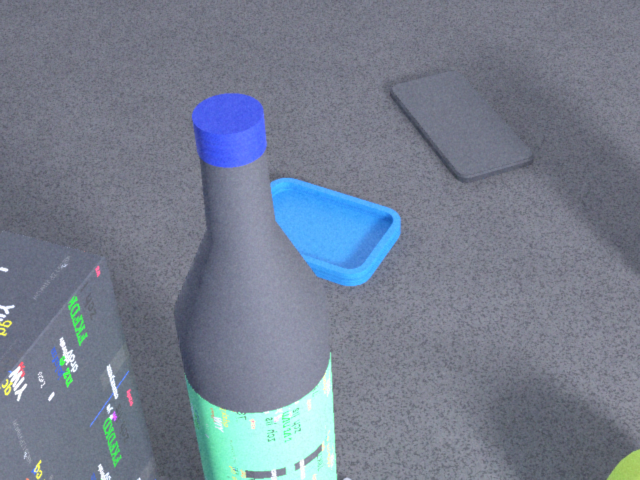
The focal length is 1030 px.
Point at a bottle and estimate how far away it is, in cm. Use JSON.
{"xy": [252, 317], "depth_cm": 47.2}
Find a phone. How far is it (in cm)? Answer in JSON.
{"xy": [461, 126], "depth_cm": 91.4}
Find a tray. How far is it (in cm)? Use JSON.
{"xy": [334, 230], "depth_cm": 82.4}
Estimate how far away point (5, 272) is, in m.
0.520
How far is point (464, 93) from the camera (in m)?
0.952
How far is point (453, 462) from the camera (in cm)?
65.7
